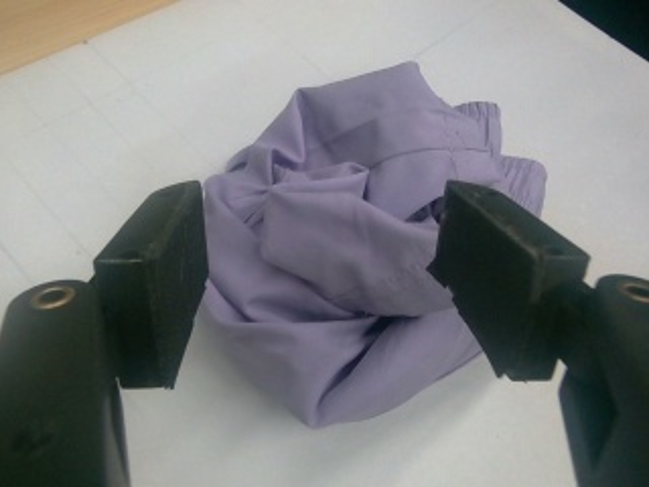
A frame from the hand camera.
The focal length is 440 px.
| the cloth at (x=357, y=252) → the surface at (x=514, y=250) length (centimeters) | 7.8 |
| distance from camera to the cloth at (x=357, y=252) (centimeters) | 15.9 |
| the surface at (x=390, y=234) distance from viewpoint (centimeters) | 15.2 |
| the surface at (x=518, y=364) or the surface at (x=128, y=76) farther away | surface at (x=128, y=76) |
